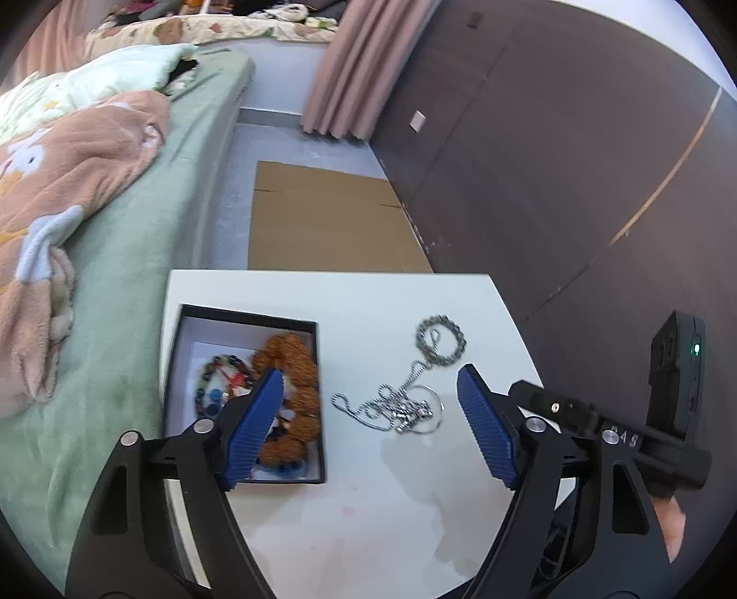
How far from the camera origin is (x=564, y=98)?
52.7 cm

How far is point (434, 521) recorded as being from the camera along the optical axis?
0.641 feet

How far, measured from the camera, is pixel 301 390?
168 millimetres

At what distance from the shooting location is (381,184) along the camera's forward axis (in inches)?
54.49

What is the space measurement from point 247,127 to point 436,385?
1658 mm

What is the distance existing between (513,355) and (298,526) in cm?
33.4

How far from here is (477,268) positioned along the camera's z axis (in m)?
0.911

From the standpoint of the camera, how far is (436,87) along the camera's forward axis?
3.364 feet

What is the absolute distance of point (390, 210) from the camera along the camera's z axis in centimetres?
127.2

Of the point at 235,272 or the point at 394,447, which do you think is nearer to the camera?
the point at 394,447

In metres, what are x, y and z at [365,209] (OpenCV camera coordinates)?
(-0.014, -0.376, 1.202)

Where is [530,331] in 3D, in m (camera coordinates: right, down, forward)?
(0.467, 0.103, 0.718)

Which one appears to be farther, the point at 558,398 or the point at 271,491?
the point at 271,491

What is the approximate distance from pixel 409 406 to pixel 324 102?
1.519m

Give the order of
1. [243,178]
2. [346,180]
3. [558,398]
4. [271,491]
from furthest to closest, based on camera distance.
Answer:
[346,180] → [243,178] → [271,491] → [558,398]

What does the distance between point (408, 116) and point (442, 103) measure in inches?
10.82

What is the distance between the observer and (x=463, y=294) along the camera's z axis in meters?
0.388

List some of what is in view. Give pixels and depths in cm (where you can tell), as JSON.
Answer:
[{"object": "bed", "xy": [129, 258], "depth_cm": 22.7}, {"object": "dark bead bracelet", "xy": [440, 341]}, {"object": "brown bead bracelet", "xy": [295, 369]}, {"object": "white table", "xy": [369, 507], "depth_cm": 19.0}, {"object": "tangled silver chain", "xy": [401, 410]}, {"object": "dark wall", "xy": [553, 161], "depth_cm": 61.5}]
